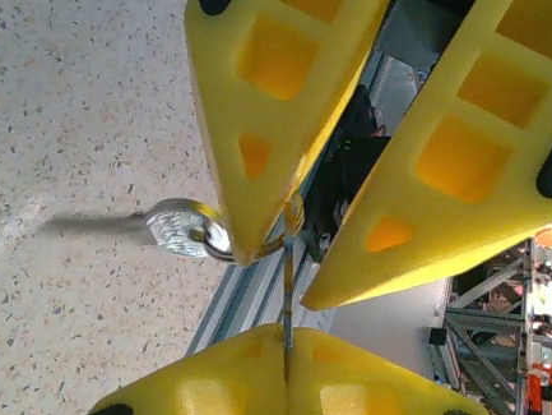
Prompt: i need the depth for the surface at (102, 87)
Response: About 239 millimeters

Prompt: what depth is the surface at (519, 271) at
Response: About 3614 millimeters

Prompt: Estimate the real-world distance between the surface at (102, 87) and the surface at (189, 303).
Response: About 136 millimeters

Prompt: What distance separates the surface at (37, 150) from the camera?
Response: About 211 millimeters

